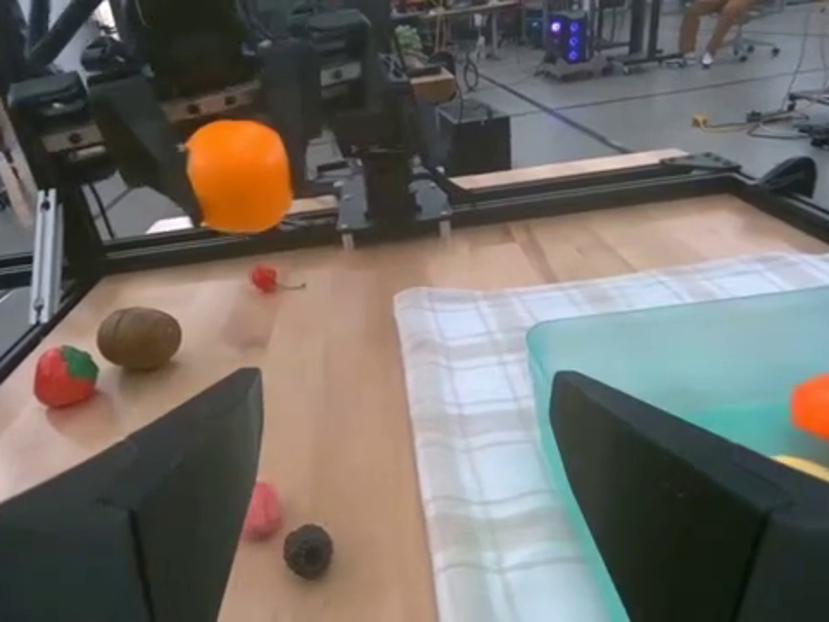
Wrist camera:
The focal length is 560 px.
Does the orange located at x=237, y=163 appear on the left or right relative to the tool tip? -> left
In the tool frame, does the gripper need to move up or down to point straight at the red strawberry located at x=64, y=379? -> down
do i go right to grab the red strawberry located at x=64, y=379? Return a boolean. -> False
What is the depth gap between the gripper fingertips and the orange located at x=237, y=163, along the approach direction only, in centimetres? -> 15.9
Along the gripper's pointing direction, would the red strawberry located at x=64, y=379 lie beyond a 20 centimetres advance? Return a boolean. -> True
